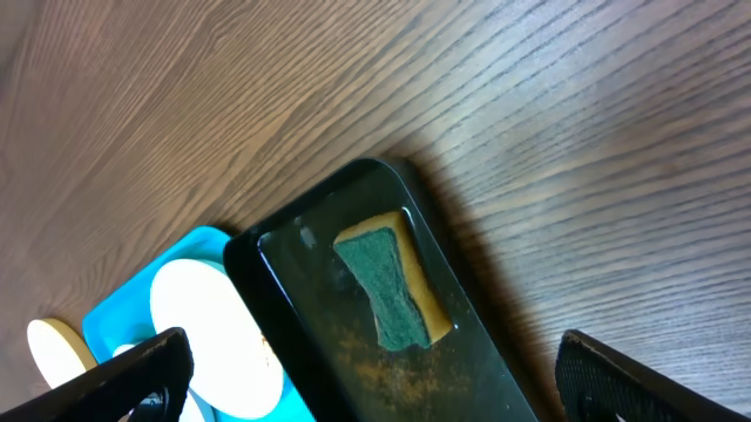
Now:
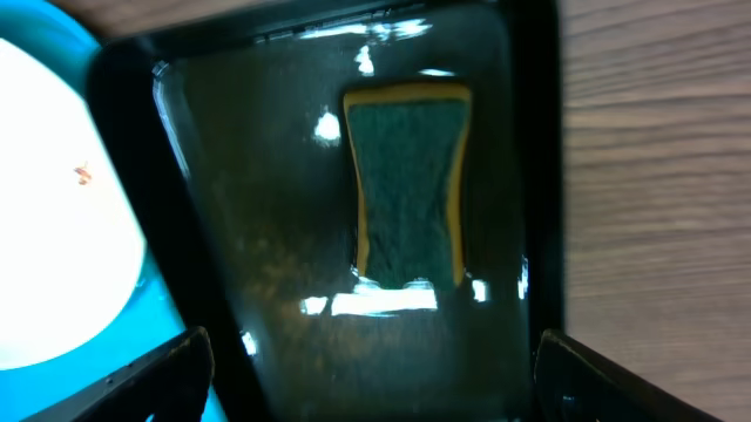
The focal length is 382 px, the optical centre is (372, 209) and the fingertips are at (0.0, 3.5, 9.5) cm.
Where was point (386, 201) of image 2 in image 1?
[372, 293]
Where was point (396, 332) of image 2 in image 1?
[432, 378]
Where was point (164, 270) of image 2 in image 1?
[285, 356]
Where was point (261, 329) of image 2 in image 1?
[350, 386]
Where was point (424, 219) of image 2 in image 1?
[398, 300]
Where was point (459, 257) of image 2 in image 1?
[434, 318]
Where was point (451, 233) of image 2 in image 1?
[418, 305]
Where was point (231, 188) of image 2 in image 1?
[307, 295]
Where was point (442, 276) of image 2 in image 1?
[420, 337]
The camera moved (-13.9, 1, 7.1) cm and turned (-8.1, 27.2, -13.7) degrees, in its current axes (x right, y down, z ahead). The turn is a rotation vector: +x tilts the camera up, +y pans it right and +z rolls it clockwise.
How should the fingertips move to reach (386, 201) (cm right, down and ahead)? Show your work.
In image 1: (372, 293)
Lens distortion: small
With the camera's turn undone = (372, 293) rotated by (8.1, -27.2, 13.7) degrees = (163, 218)
Disparity in x = 163 - 386 = -223 px
Pixels from centre = 163 - 372 = -209 px
Depth = (focal length * move right - pixels from centre * move ahead) / disparity = (382 * (-13.9) - (-209) * 7.1) / (-223) = (-5309.8 - (-1483.9)) / (-223) = -3825.9 / (-223) = 17.2 cm
Right of the camera = (x - centre x) * depth / focal length = (386 - 372) * 17.2 / 382 = 0.6 cm
Down from the camera = (y - centre y) * depth / focal length = (201 - 209) * 17.2 / 382 = -0.4 cm
From the fingertips = (right, down, depth) - fingertips = (0.6, -0.4, 17.2) - (0.0, 3.5, 9.5) = (0.6, -3.9, 7.7) cm
Between the fingers? no
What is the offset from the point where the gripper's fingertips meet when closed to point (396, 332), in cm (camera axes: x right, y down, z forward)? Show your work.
In image 1: (432, 378)
Lens distortion: small
With the camera's turn undone = (432, 378) rotated by (8.1, -27.2, 13.7) degrees = (212, 312)
Disparity in x = 212 - 396 = -184 px
Pixels from centre = 212 - 372 = -160 px
Depth = (focal length * move right - pixels from centre * move ahead) / disparity = (382 * (-13.9) - (-160) * 7.1) / (-184) = (-5309.8 - (-1136)) / (-184) = -4173.8 / (-184) = 22.7 cm
Right of the camera = (x - centre x) * depth / focal length = (396 - 372) * 22.7 / 382 = 1.4 cm
Down from the camera = (y - centre y) * depth / focal length = (332 - 209) * 22.7 / 382 = 7.3 cm
From the fingertips = (right, down, depth) - fingertips = (1.4, 7.3, 22.7) - (0.0, 3.5, 9.5) = (1.4, 3.8, 13.2) cm
Between the fingers? no
